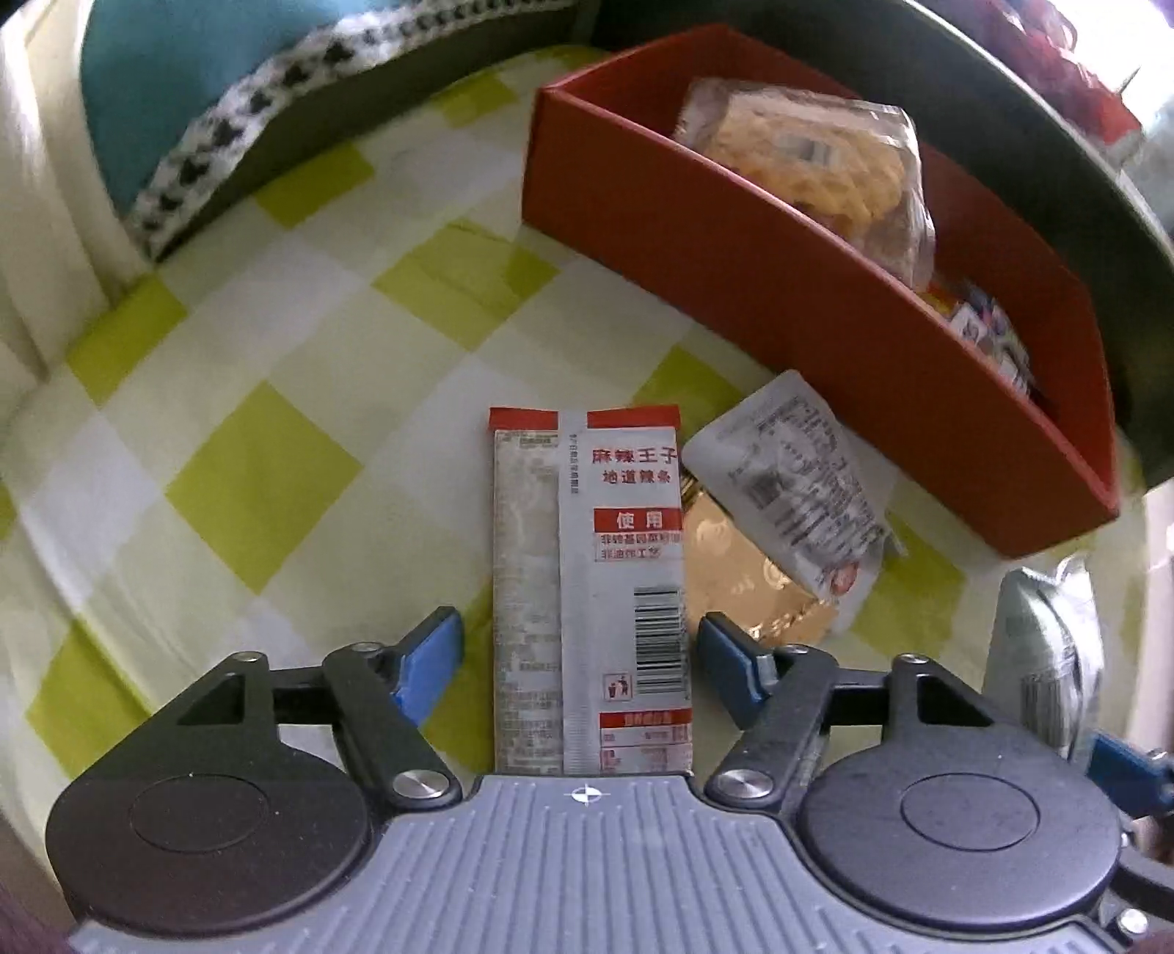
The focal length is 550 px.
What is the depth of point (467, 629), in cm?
15.7
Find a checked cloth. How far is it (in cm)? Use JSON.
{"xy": [294, 412], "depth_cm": 17.1}
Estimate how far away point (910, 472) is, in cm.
21.0
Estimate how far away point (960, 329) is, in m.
0.199
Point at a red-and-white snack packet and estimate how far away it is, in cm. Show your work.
Position in the image: (591, 588)
Endpoints: (493, 593), (684, 589)
Apparent span = √((684 − 493)² + (593 − 589)²) = 191 px
Physical span ≈ 5.3 cm
Depth = focal length × physical span ÷ apparent span = 550 × 5.3 ÷ 191 = 15.3 cm
